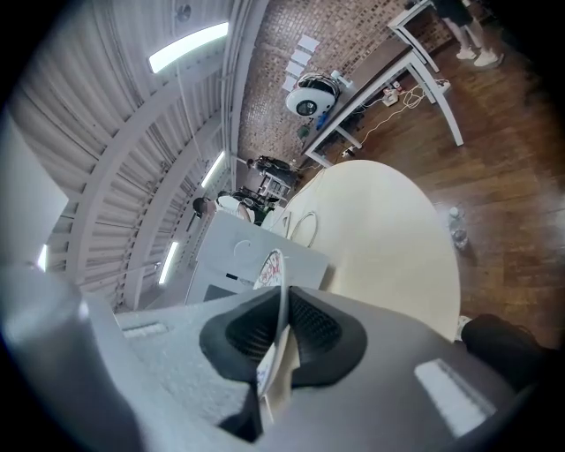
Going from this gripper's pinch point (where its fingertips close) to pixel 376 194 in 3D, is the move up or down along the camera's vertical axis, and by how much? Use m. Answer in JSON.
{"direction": "up", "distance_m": 0.110}

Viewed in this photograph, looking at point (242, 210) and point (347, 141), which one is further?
point (347, 141)

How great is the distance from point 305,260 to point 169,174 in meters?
3.26

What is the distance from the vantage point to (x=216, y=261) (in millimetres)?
195

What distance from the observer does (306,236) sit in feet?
1.43

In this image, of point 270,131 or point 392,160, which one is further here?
point 270,131

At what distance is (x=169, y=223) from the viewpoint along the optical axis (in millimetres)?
3068

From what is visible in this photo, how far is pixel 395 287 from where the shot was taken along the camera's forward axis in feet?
0.46

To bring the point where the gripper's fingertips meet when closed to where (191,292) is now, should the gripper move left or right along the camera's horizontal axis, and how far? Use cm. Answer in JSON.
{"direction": "left", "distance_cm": 16.7}

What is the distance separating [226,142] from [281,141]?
5.651ft

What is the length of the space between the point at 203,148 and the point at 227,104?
1.15m

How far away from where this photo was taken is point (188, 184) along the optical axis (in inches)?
128.33

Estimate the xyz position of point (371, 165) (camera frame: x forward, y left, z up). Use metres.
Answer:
(0.280, -0.207, 0.140)

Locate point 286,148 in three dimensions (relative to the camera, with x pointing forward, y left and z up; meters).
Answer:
(3.525, -0.007, 2.108)

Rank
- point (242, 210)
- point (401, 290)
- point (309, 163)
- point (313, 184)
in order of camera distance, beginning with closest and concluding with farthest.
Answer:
point (401, 290) → point (313, 184) → point (242, 210) → point (309, 163)

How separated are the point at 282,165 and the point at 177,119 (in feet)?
8.23

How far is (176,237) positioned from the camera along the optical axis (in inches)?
139.49

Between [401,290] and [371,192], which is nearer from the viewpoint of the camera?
[401,290]

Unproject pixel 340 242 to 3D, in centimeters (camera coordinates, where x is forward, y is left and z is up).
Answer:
(28.2, -11.9, -4.3)

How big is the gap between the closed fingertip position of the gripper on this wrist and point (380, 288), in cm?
15.8

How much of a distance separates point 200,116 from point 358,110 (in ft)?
10.52

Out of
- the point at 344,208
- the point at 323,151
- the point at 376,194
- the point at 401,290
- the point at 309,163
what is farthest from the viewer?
the point at 309,163

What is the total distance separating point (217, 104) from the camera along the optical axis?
246.4 cm

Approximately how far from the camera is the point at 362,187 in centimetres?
28.4

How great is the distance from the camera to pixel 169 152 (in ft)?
6.24

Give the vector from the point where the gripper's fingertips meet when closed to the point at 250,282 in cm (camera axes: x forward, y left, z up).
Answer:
(11.9, 5.8, -5.5)

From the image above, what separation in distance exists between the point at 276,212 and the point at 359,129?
212.7 centimetres
